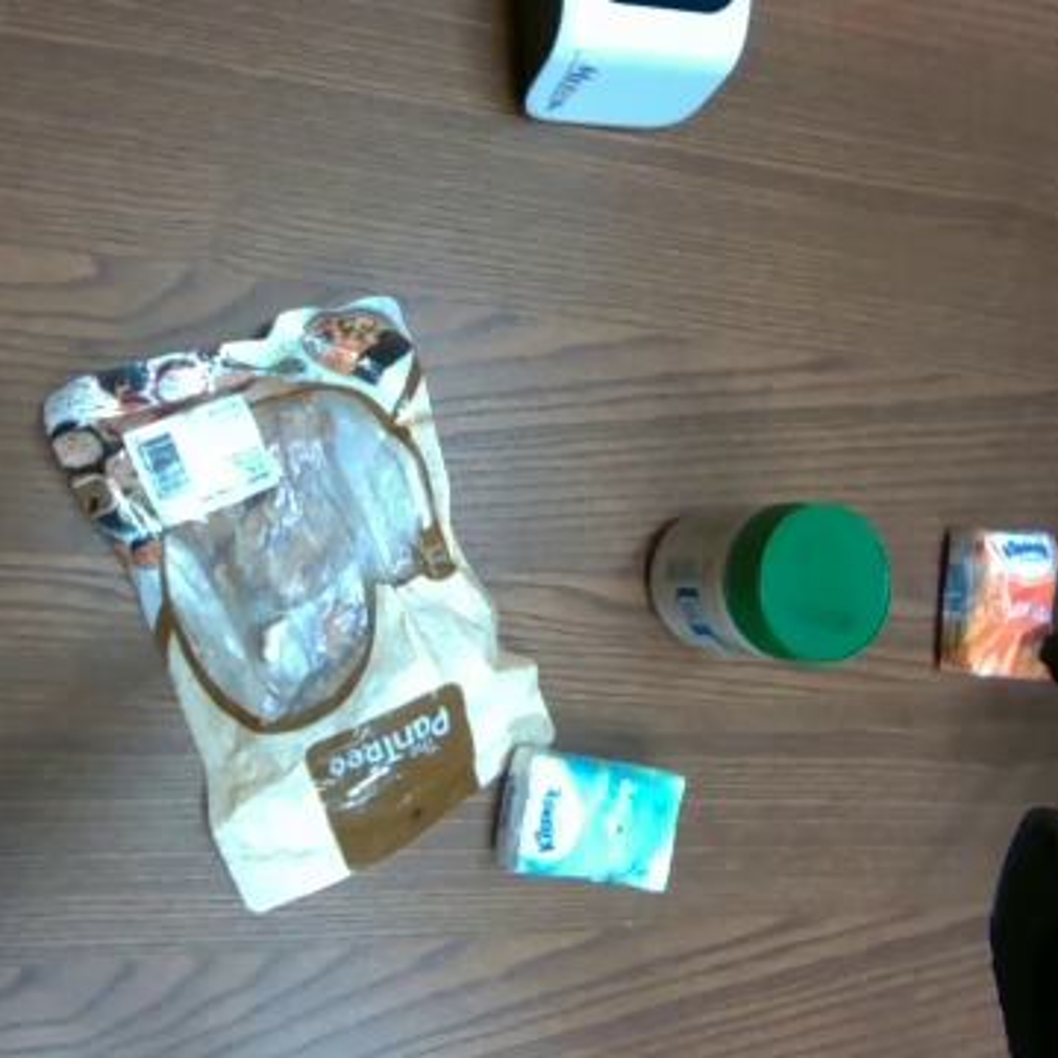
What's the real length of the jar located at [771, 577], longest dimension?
9.9 cm

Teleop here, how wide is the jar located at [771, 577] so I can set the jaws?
6.0 cm

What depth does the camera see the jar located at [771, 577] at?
37.4 cm

